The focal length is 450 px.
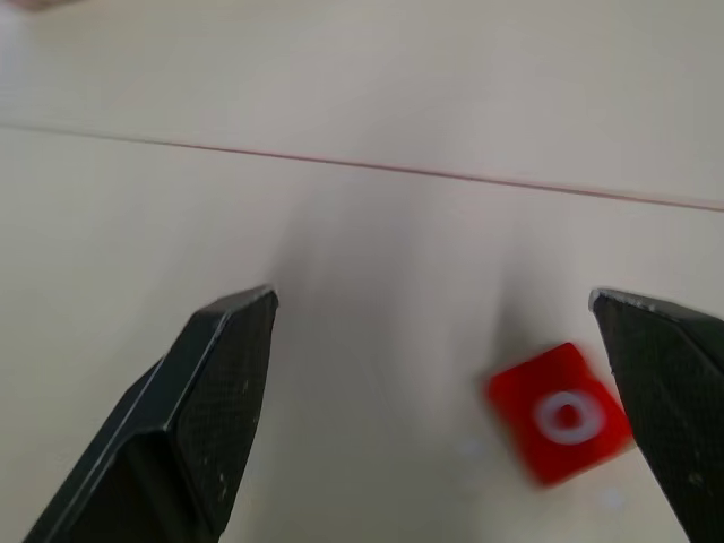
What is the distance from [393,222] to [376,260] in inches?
0.67

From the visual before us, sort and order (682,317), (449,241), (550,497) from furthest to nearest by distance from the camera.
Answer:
(449,241) > (550,497) > (682,317)

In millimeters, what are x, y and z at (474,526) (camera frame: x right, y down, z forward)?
(28, 60, 104)

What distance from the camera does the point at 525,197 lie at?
0.503 ft

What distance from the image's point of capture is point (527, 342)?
0.124 metres

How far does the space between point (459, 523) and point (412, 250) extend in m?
0.080

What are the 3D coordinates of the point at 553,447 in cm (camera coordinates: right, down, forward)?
(4.8, 4.3, 10.7)

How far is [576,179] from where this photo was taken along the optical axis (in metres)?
0.154

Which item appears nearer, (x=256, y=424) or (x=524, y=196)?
(x=256, y=424)

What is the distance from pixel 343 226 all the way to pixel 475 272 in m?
0.049

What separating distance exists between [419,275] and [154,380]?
9.5cm

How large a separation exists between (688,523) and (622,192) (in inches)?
4.35

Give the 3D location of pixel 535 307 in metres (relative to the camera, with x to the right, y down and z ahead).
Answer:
(0.052, 0.011, 0.130)

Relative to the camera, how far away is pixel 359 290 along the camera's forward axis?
0.144m

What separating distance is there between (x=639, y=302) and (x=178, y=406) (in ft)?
0.265

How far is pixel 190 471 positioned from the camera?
6.1 centimetres

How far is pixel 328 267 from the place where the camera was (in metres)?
0.150

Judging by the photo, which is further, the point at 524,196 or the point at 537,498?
the point at 524,196

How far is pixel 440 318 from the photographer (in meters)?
0.134

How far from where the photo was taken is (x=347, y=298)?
0.143 meters

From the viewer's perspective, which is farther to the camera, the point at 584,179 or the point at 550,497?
the point at 584,179

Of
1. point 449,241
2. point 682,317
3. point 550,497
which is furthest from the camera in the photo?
point 449,241

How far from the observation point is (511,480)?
10.7 cm
